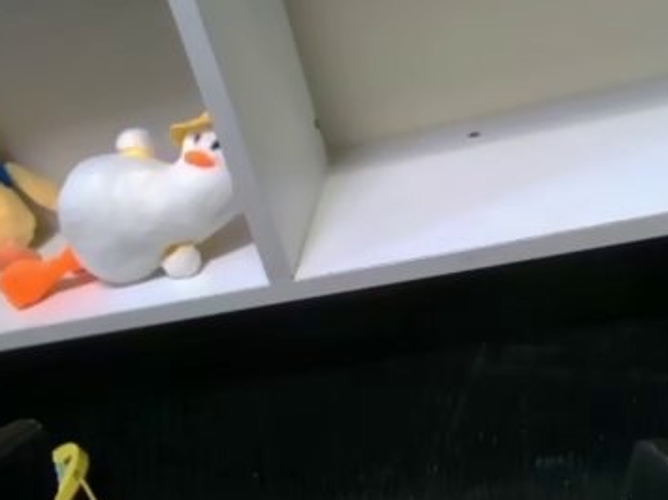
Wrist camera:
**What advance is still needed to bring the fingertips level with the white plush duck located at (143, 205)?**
Roughly 24 cm

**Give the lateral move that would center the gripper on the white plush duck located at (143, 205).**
12 cm to the left

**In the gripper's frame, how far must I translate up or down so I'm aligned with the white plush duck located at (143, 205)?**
7 cm down

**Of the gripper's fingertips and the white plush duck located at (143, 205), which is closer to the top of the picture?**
The white plush duck located at (143, 205)

